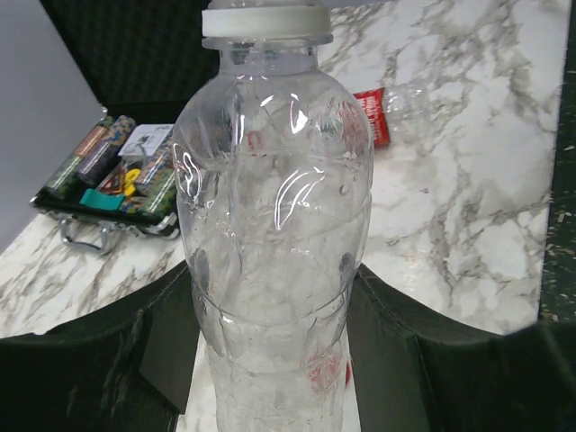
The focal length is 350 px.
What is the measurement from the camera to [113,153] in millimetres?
565

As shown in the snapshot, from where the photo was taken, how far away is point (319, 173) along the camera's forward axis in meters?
0.087

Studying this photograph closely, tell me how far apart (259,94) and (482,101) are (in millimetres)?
417

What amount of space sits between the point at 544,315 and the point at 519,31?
394 mm

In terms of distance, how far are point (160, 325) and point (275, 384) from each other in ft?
0.135

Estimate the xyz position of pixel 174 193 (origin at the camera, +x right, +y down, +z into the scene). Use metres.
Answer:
(-0.146, -0.033, 0.443)

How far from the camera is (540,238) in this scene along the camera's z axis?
0.302 meters

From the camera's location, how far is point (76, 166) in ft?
1.834

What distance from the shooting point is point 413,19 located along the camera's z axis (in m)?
0.563

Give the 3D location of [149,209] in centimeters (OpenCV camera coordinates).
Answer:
(-17.1, -1.3, 42.7)

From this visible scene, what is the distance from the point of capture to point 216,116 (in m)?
0.088

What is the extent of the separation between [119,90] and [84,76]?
7.3cm

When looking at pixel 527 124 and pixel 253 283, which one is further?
pixel 527 124

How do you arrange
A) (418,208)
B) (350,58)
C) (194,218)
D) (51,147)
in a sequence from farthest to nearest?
(51,147)
(350,58)
(418,208)
(194,218)

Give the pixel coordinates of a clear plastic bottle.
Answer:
(270, 225)

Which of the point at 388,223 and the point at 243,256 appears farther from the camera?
the point at 388,223

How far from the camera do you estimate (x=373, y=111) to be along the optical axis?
38.0 cm

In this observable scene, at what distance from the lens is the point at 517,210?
323 millimetres
